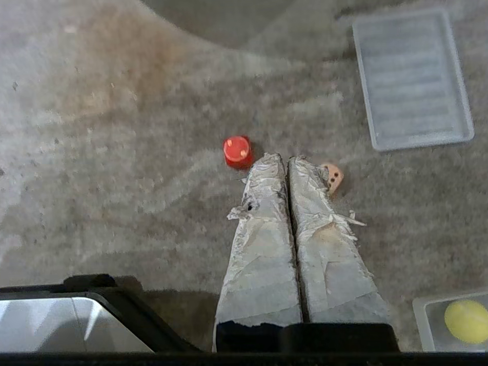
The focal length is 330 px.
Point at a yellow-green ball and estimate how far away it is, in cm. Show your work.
Position in the image: (469, 321)
Edge pixels: (469, 299), (469, 343)
Apparent span = 343 - 299 = 44 px
True span: about 6.7 cm
Depth = focal length * true span / apparent span = 330 * 6.7 / 44 = 50.2 cm
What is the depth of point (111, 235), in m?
0.650
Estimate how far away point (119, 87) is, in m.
0.699
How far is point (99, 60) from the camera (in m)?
0.714
